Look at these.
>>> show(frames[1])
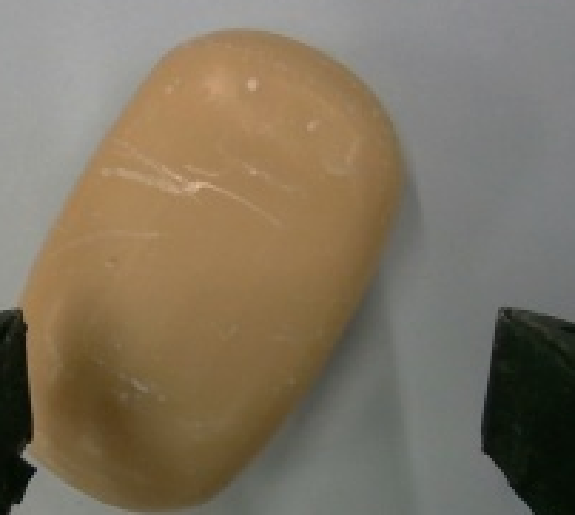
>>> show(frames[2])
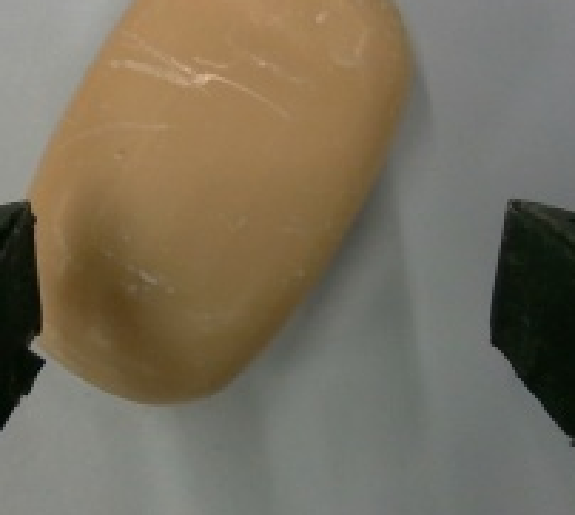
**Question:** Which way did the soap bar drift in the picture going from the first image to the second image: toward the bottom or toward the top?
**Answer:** toward the top

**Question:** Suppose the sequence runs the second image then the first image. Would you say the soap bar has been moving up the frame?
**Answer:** no

